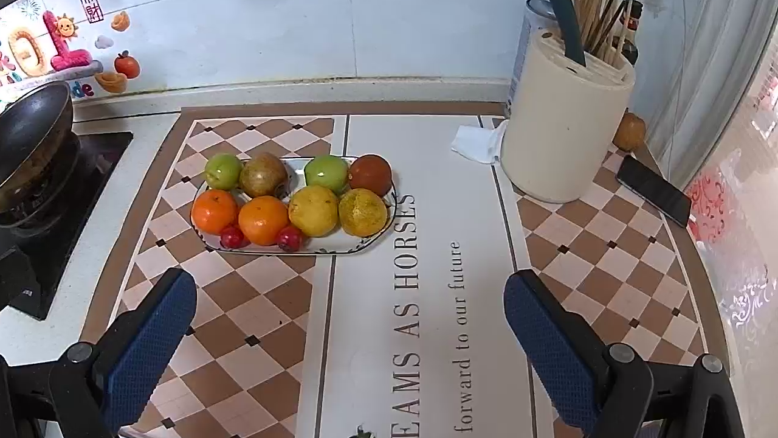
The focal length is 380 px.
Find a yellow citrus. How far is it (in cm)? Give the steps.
Location: (313, 210)
Edge pixels: (313, 185), (313, 237)
Span in pixels = 237 − 185 = 52 px
Real span ≈ 6.2 cm
Distance = focal length × real span ÷ span in pixels = 380 × 6.2 ÷ 52 = 45.3 cm
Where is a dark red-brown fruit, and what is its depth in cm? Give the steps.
Location: (370, 174)
Edge pixels: (350, 167), (392, 179)
Span in pixels = √((392 − 350)² + (179 − 167)²) = 44 px
Real span ≈ 5.5 cm
Distance = focal length × real span ÷ span in pixels = 380 × 5.5 ÷ 44 = 47.5 cm
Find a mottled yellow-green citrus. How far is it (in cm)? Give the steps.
Location: (362, 212)
Edge pixels: (338, 212), (389, 212)
Span in pixels = 389 − 338 = 51 px
Real span ≈ 5.9 cm
Distance = focal length × real span ÷ span in pixels = 380 × 5.9 ÷ 51 = 44.0 cm
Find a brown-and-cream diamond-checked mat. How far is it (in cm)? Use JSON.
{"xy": [242, 317], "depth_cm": 40.5}
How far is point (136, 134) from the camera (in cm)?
65.7
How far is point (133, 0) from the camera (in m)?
0.527
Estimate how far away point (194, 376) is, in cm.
35.1
